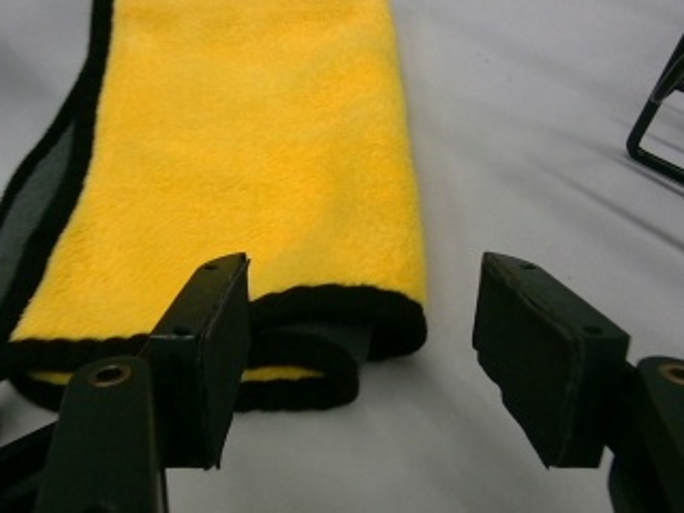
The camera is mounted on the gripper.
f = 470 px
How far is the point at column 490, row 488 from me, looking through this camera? Somewhere near 127 mm.
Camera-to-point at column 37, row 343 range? 135 mm or so.
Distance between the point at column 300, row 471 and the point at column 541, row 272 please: ~89 mm
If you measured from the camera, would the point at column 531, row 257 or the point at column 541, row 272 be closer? The point at column 541, row 272, I think.
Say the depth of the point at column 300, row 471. Approximately 134 mm.
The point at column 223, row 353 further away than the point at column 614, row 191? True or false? False
